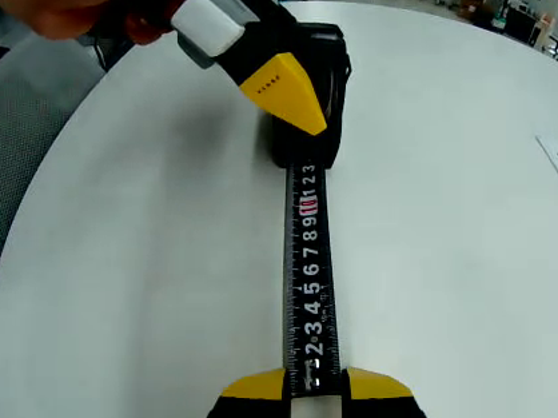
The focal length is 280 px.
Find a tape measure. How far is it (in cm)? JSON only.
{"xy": [311, 350], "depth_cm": 11.6}
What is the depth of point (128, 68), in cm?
29.8
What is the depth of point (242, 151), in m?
0.20
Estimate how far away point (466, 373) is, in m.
0.13
